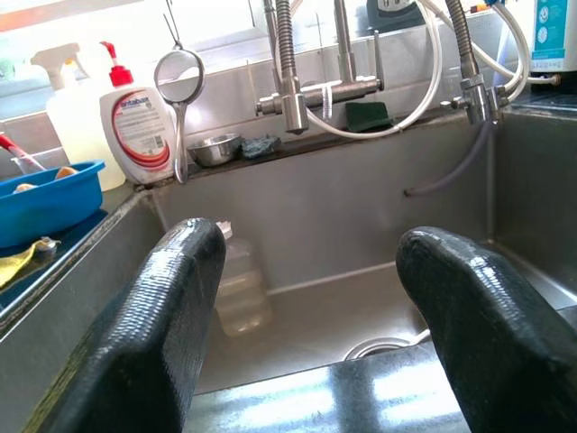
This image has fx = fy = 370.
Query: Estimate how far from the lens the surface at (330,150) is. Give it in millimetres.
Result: ~528 mm
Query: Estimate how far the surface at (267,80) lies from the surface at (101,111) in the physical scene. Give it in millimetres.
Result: ~237 mm
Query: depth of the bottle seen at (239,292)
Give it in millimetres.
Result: ~516 mm
